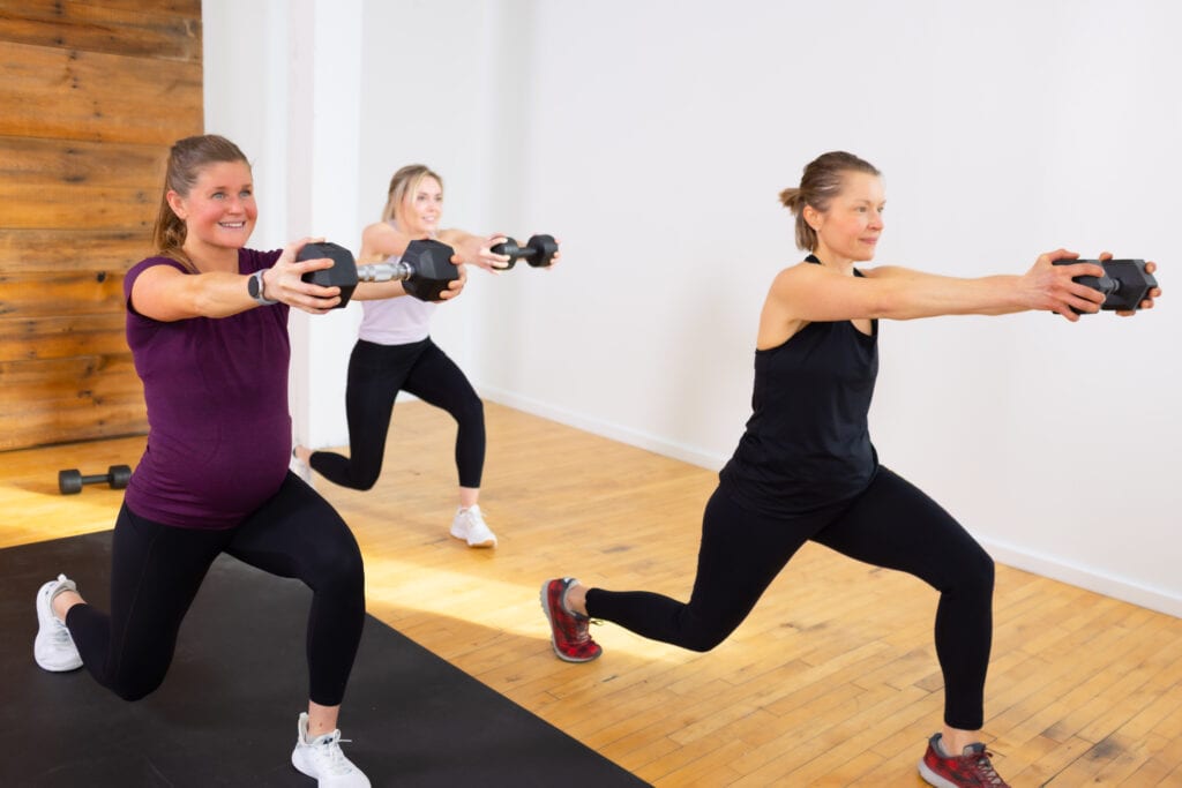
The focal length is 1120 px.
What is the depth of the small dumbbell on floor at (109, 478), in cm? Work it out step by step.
Endpoints: (58, 483), (131, 476)
Physical size ≈ 24.7 cm
Apparent size = √((131 − 58)² + (483 − 476)²) = 73 px
Depth = focal length × physical size / apparent size = 1120 × 24.7 / 73 = 379.0 cm
